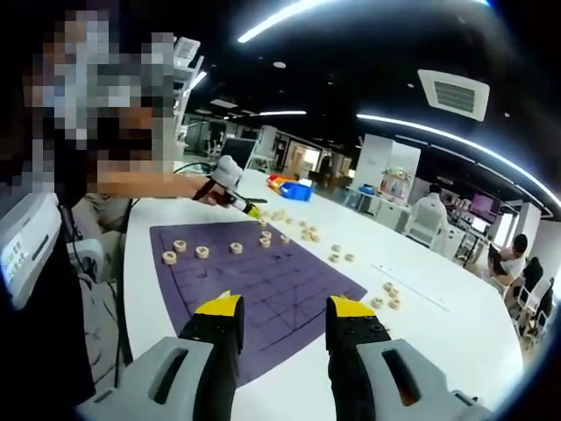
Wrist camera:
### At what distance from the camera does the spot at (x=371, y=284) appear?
38.4 cm

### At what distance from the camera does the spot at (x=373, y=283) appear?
39.1 cm

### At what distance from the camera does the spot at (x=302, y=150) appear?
524.8 cm

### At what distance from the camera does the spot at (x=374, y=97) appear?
262.0 cm

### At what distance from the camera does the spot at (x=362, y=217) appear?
104.6 cm

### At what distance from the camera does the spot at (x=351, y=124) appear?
469.6 cm

